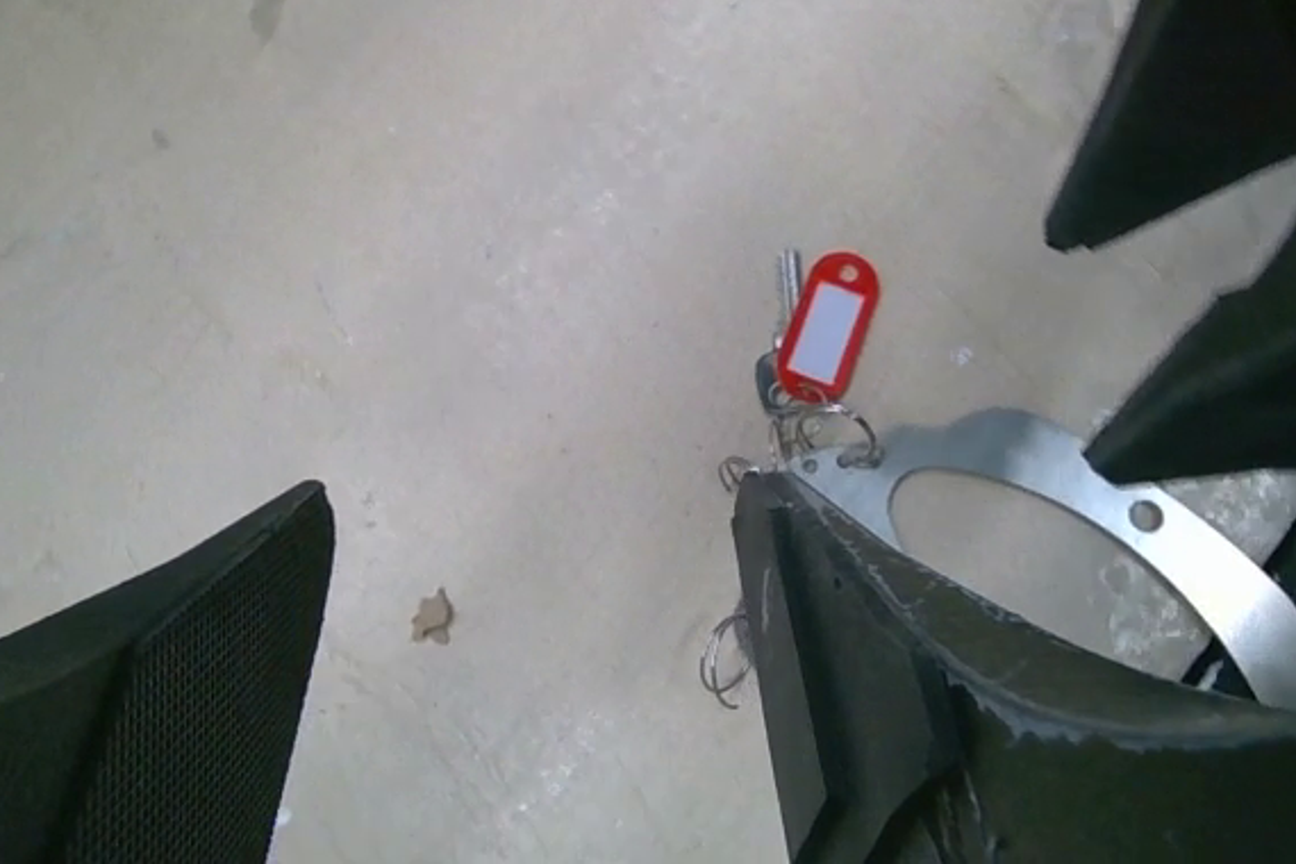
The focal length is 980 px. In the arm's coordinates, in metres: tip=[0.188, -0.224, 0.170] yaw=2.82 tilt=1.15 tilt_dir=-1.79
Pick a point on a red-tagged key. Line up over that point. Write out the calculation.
Red-tagged key: pixel (824, 339)
Going straight down, the gripper lands at: (679, 555)
Error right in the image ≈ 0.046 m
Error up in the image ≈ 0.064 m
Image right, in the arm's axes = (cos(yaw), sin(yaw)) = (cos(2.82), sin(2.82)) = (-0.949, 0.316)
Image up, in the arm's axes = (-sin(yaw), cos(yaw)) = (-0.316, -0.949)
Move = error right × image right + error up × image up = 0.046 × (-0.949, 0.316) + 0.064 × (-0.316, -0.949) = (-0.064, -0.046) m
New position = tip + move = (0.188, -0.224) + (-0.064, -0.046) = (0.124, -0.270) m
Length of the move = √((-0.064)² + (-0.046)²) = 0.079 m
Lined up before moving (within 0.02 m)? 0.079 ≥ 0.02, so no
